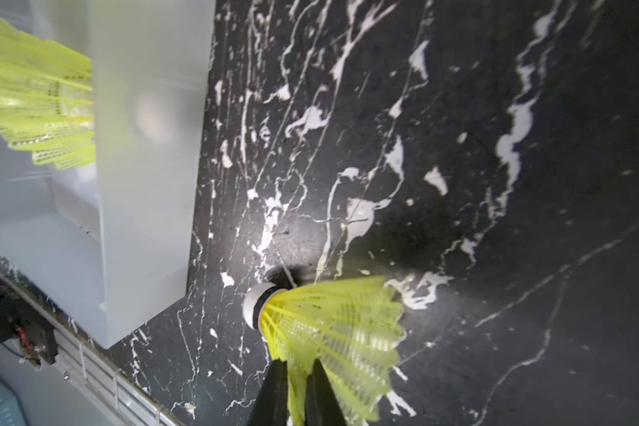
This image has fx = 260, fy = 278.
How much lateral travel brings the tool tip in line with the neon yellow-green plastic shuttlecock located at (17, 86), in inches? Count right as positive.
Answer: -5.1
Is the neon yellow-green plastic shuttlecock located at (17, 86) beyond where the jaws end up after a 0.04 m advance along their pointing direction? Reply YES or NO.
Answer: YES
